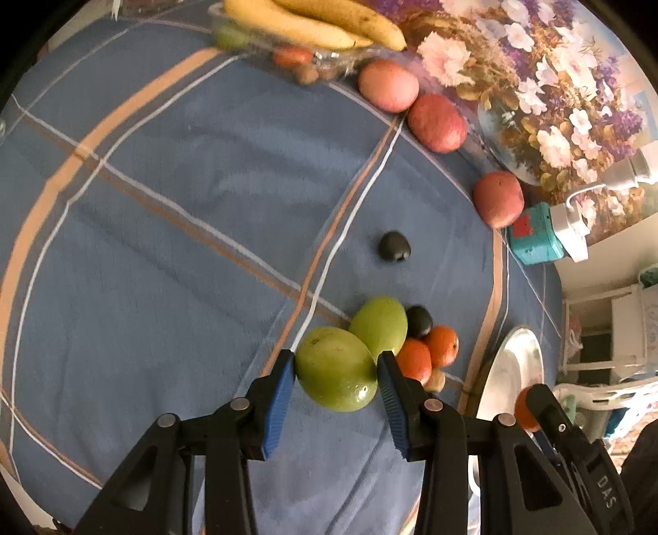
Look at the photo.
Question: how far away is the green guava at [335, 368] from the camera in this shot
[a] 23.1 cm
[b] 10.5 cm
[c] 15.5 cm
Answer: b

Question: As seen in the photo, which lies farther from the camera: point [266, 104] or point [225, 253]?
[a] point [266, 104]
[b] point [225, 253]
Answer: a

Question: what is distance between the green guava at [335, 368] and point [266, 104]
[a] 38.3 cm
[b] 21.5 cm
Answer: b

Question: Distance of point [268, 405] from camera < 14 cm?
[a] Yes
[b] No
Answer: a

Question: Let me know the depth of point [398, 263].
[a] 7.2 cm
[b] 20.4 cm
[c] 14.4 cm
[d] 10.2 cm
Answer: b

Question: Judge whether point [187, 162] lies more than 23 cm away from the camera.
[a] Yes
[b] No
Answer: b

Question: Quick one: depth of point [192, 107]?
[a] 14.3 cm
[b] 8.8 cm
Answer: a

